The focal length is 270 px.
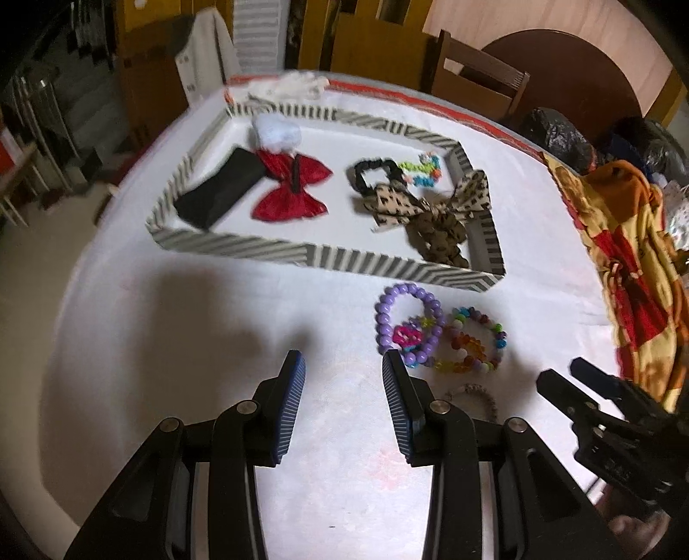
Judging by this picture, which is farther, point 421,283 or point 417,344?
point 421,283

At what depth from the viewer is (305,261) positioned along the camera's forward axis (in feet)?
0.715

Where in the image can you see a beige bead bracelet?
(485, 395)

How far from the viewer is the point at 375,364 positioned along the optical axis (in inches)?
7.92

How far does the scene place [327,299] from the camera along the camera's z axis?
21.7 cm

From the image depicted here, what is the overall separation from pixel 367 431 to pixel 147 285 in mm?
226

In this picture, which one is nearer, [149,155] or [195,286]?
[195,286]

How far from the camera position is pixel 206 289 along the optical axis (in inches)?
7.96

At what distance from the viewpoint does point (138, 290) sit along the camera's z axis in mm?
188

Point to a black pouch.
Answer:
(215, 198)

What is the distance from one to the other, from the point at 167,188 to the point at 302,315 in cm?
17.9

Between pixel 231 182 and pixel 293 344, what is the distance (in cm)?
16.1

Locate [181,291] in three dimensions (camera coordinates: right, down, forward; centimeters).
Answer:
(-14.1, 0.2, 19.7)

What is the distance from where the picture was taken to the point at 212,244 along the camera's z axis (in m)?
0.200

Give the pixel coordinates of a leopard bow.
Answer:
(431, 207)

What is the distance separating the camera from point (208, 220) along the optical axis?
0.685 ft

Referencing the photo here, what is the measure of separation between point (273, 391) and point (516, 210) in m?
0.410

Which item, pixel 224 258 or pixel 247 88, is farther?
pixel 247 88

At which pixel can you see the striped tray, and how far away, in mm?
(259, 251), 205 mm

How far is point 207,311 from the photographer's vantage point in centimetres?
19.5

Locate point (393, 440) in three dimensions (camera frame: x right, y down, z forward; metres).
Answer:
(0.037, 0.116, 0.177)

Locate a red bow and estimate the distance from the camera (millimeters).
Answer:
(293, 190), 237 millimeters
